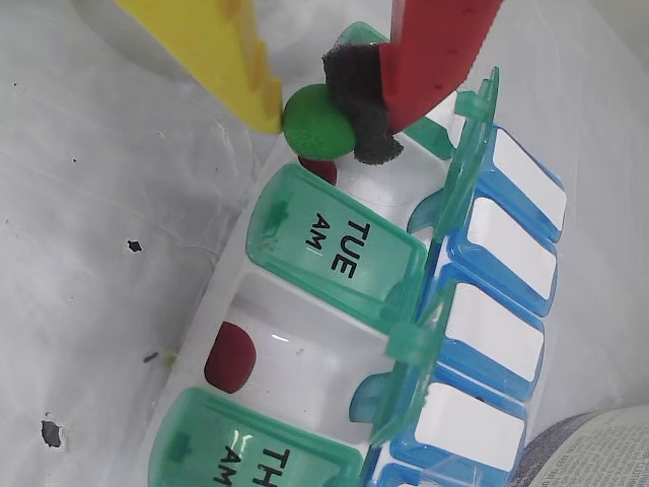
- pixel (x=116, y=100) depth estimate (cm): 12.0
- camera range to pixel (x=132, y=190) (cm): 11.9
- distance from pixel (x=92, y=117) to pixel (x=132, y=190) (cm): 3.9
- pixel (x=117, y=150) distance from viewpoint (cm): 11.9
- pixel (x=138, y=94) camera range (cm): 12.3
- 3D distance between pixel (x=65, y=172) and pixel (x=117, y=150) (cm): 2.3
